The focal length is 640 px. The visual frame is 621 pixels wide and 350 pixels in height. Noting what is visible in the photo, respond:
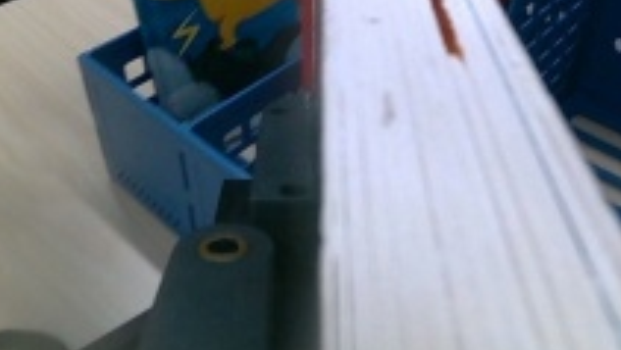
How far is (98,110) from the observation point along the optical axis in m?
0.338

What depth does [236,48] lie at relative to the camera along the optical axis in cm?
37.0

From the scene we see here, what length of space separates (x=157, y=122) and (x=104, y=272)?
96 mm

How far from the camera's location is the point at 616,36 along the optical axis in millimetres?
385

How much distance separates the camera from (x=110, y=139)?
348 mm

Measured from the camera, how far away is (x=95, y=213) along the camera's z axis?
0.364m

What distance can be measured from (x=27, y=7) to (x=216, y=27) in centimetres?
25.4

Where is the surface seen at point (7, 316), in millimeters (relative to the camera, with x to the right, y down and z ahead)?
(-149, 69, 320)

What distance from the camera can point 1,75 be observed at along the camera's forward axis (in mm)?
456

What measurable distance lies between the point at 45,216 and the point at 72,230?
2.1cm

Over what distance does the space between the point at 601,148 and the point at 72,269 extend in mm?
319

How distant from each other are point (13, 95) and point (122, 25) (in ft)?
0.348

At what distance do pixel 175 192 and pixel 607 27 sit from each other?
276 millimetres

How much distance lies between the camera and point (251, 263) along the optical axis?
76 millimetres

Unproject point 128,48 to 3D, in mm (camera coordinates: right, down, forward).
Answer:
(-99, -69, 340)

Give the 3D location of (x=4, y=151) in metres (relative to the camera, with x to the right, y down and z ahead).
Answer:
(-0.193, -0.015, 0.400)

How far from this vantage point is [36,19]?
1.669 feet

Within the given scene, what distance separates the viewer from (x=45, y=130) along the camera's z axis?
413 mm
